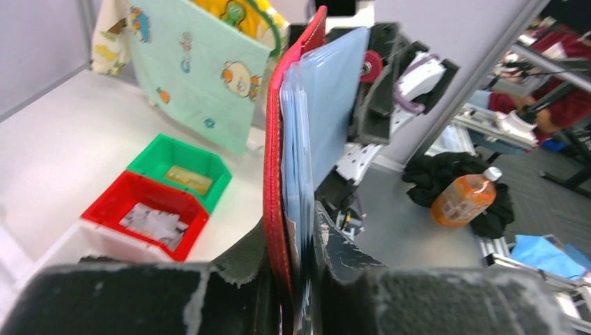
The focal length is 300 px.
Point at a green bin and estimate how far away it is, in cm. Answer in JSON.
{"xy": [169, 153], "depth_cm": 68.6}
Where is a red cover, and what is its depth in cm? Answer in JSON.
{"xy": [277, 239], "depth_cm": 8.7}
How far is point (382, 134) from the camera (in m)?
0.239
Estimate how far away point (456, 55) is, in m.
0.719
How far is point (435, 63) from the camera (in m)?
0.514
